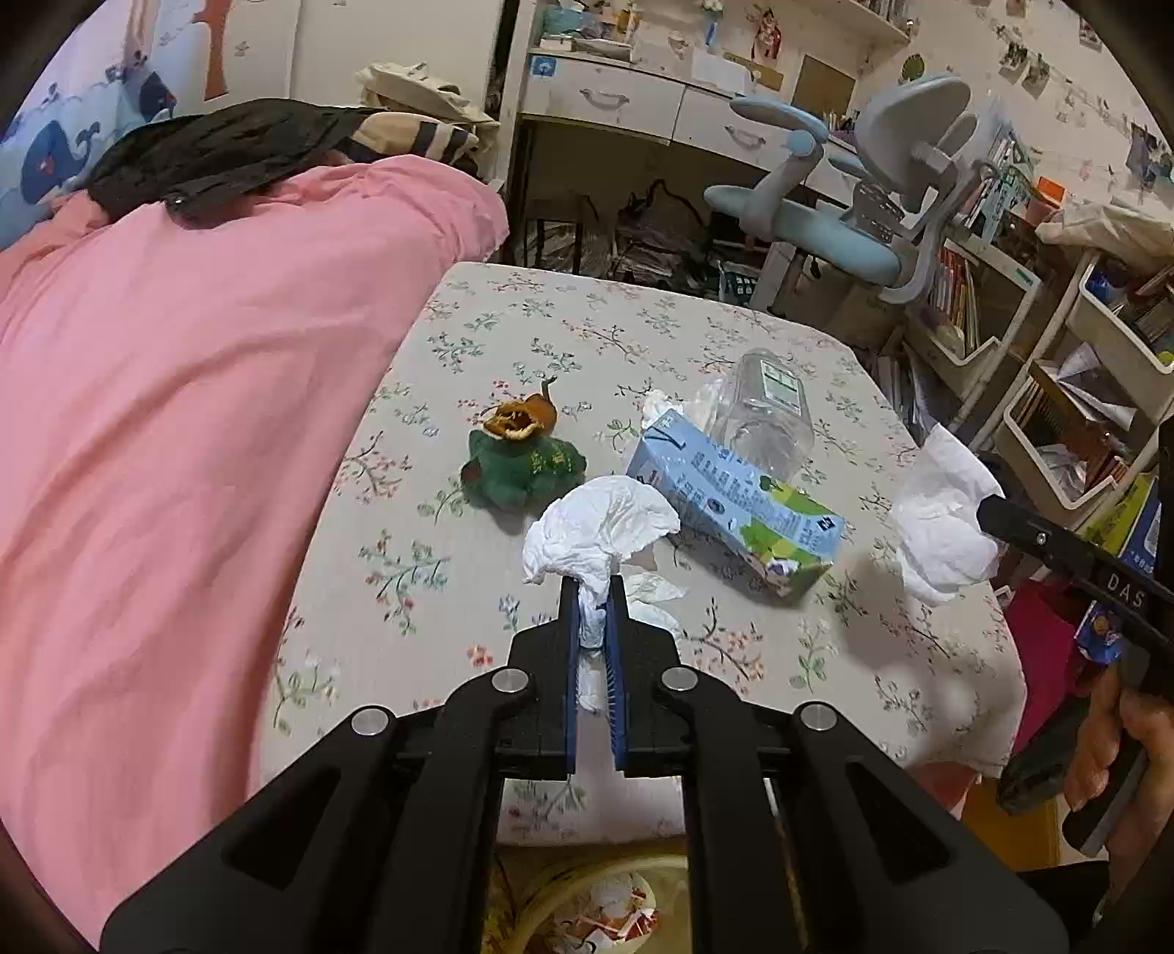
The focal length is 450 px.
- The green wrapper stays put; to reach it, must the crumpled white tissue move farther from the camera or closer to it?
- Farther.
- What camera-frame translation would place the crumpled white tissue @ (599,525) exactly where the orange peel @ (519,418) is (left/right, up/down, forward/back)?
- 40 millimeters to the left, 47 millimeters up, 97 millimeters forward.
